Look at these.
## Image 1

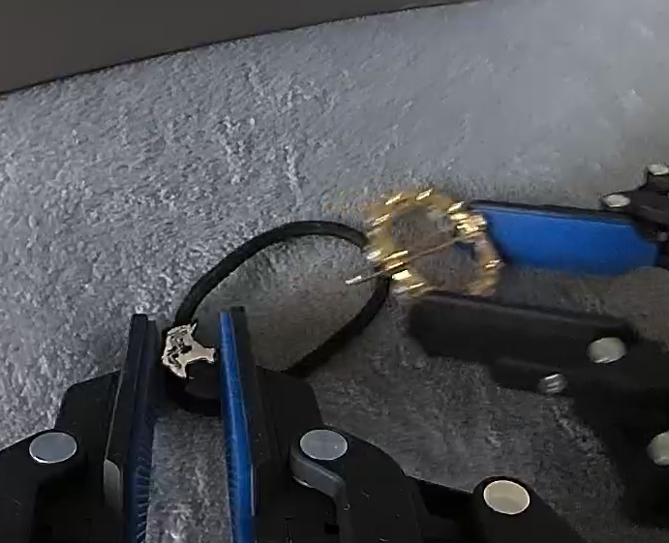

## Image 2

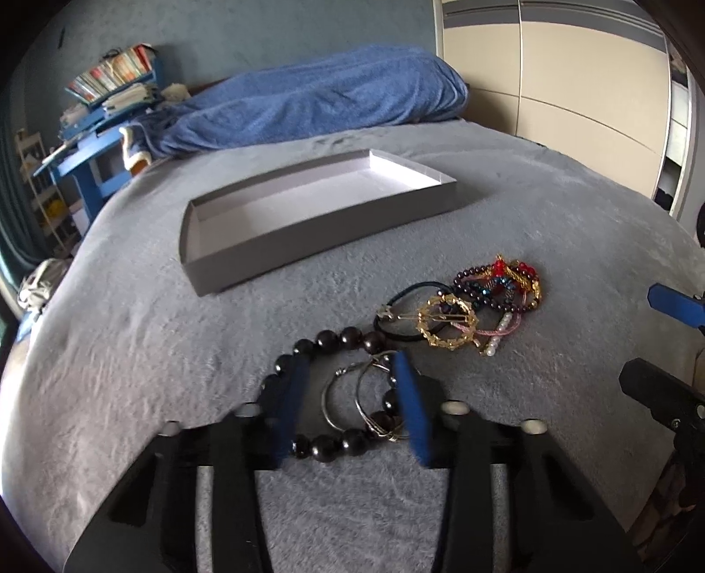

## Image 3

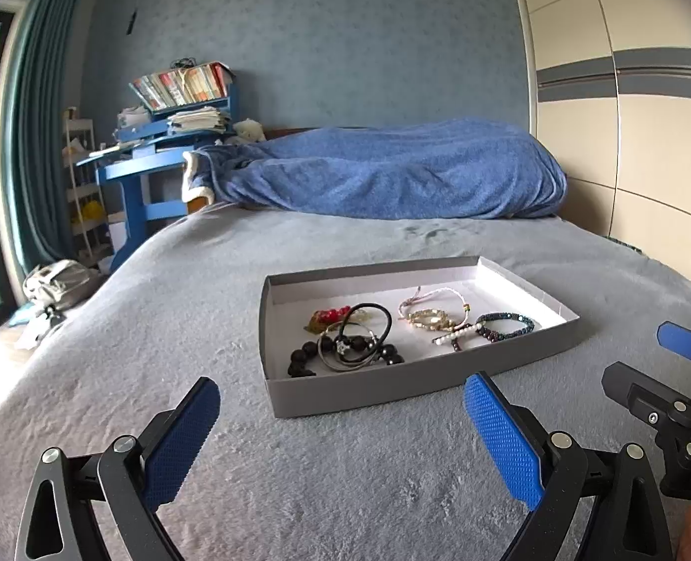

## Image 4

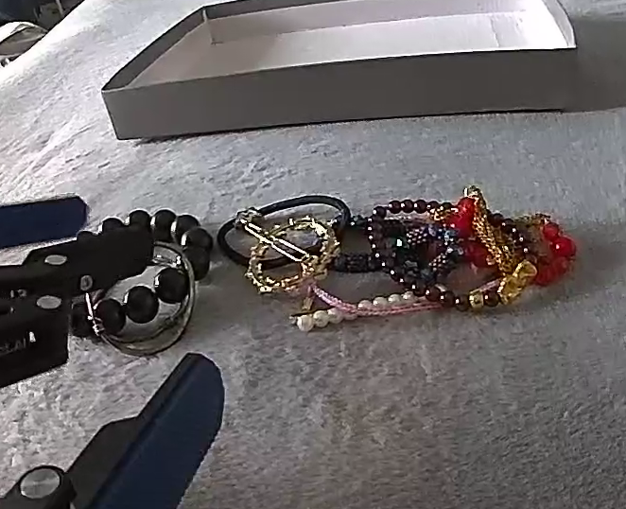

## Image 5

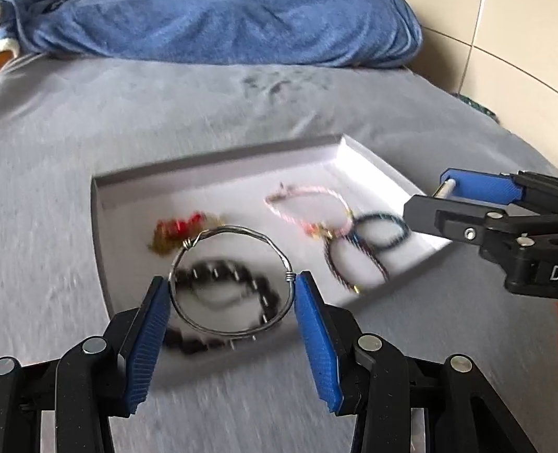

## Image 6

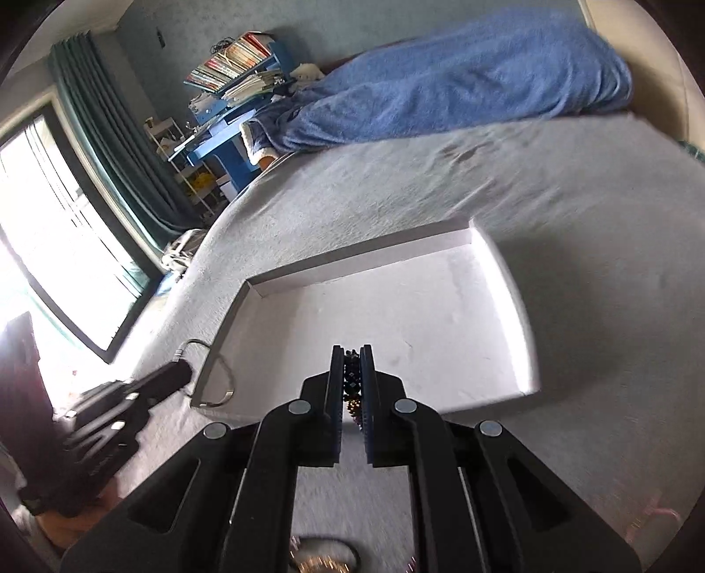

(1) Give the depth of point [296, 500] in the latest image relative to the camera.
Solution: 15.7 cm
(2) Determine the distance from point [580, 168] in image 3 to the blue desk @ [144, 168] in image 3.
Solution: 233.4 cm
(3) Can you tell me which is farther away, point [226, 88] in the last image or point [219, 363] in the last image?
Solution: point [226, 88] in the last image
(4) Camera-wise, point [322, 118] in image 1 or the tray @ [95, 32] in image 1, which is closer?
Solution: the tray @ [95, 32] in image 1
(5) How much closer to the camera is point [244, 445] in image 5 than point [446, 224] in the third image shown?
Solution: 66.3 cm
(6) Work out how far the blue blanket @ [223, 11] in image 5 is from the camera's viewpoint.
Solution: 74.5 cm
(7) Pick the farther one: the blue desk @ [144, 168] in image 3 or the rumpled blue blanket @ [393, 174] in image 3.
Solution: the blue desk
